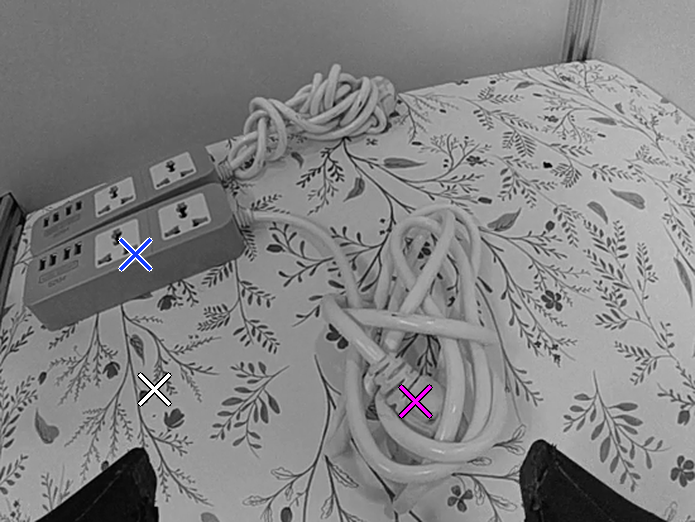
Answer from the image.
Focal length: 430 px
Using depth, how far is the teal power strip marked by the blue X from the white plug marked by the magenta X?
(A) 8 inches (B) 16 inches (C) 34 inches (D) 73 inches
(A) 8 inches
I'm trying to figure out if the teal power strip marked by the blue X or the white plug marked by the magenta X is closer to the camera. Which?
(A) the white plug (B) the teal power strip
(A) the white plug
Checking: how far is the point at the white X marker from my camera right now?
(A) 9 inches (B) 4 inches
(A) 9 inches
